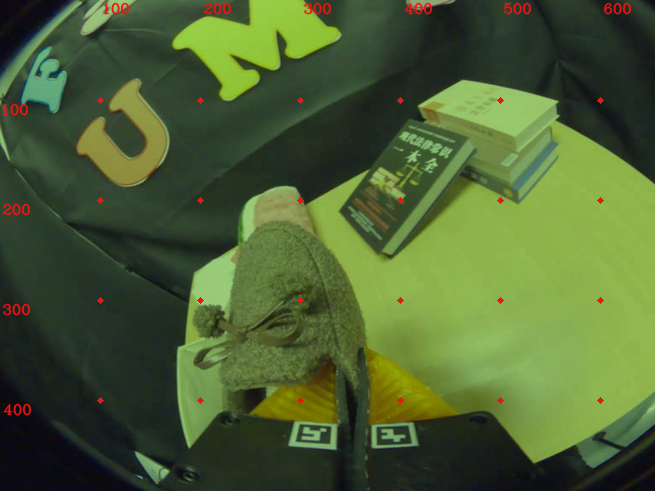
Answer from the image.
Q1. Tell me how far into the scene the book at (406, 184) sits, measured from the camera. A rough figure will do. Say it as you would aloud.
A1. forty-six centimetres

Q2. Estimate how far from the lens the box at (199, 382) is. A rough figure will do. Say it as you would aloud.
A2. thirty-six centimetres

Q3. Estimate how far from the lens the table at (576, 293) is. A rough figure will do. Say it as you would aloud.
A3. twenty-five centimetres

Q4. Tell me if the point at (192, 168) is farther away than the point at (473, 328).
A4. yes

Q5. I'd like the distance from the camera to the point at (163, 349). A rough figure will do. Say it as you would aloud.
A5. ninety centimetres

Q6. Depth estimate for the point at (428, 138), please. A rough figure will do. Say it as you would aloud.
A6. forty-five centimetres

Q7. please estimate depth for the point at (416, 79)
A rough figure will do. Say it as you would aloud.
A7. fifty-eight centimetres

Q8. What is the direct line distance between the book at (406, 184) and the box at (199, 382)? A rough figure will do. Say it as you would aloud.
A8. fifty-three centimetres

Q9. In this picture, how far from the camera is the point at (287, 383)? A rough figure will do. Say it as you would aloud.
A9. ten centimetres

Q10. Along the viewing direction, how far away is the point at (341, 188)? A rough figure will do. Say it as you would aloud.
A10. sixty-eight centimetres

